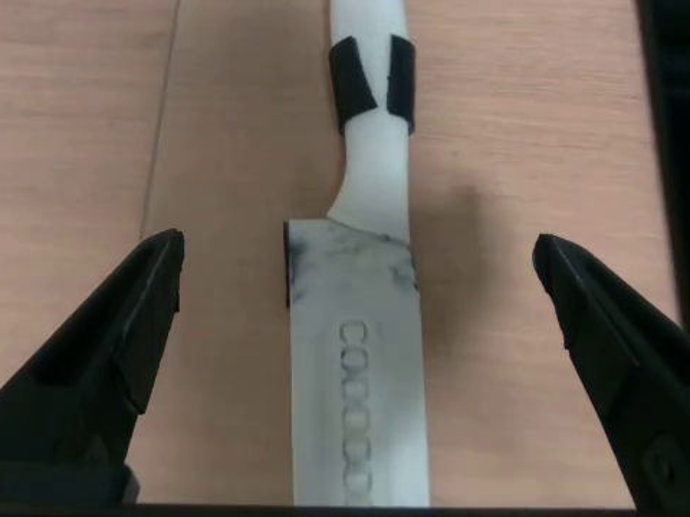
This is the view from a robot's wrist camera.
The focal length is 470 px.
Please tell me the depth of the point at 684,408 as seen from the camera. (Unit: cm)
Estimated at 7.3 centimetres.

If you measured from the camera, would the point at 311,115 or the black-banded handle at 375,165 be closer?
the black-banded handle at 375,165

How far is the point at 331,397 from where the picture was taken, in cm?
13.5 centimetres.

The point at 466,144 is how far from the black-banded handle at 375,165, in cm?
It's about 4.3 centimetres.

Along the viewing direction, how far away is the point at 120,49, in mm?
It's about 175 millimetres away.

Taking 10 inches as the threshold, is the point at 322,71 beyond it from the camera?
No.

